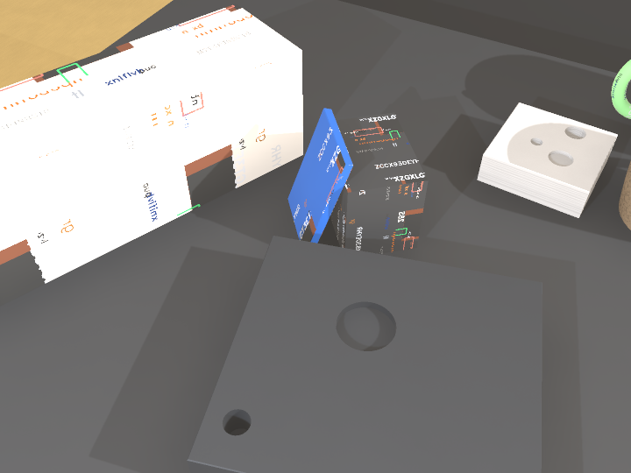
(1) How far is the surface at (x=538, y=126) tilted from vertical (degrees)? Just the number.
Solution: 90
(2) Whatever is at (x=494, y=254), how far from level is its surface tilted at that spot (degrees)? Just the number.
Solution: 0
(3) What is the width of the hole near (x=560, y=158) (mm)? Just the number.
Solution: 17
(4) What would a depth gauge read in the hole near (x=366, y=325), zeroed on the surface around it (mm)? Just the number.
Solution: 5
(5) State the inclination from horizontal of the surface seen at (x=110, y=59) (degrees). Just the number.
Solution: 0
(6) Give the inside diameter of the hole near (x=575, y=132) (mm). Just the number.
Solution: 15
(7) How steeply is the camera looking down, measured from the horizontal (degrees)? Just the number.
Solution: 47
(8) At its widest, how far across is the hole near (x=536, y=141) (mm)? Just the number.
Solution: 9
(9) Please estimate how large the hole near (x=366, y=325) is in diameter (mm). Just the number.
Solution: 32
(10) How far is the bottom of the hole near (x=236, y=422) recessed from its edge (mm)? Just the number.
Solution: 20
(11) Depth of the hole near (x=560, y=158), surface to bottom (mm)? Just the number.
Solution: 3
